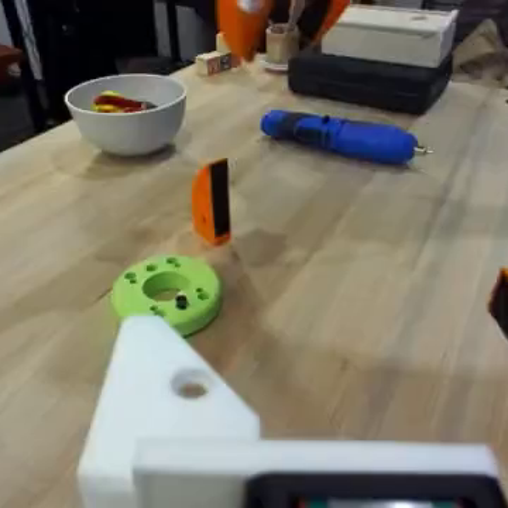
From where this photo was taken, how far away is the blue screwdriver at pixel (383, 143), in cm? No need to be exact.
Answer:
Around 62 centimeters.
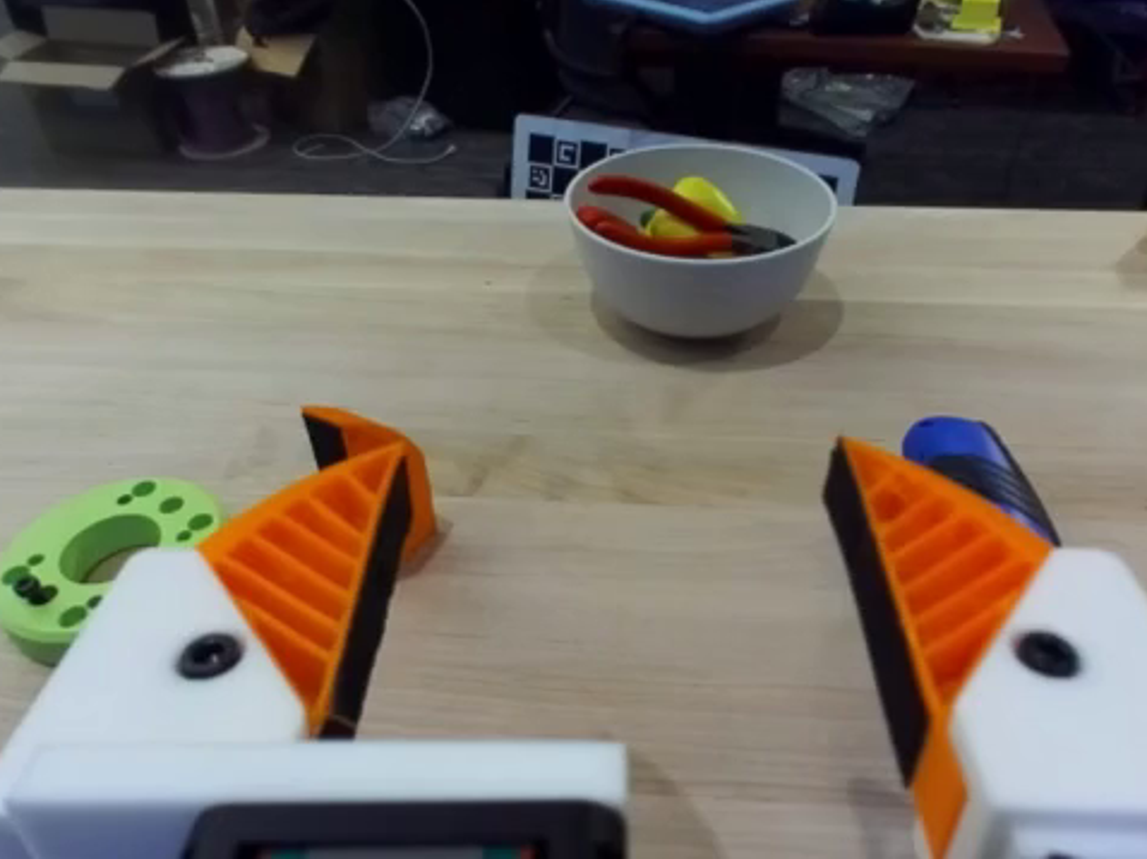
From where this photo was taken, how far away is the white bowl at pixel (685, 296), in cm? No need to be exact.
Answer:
Around 45 centimeters.
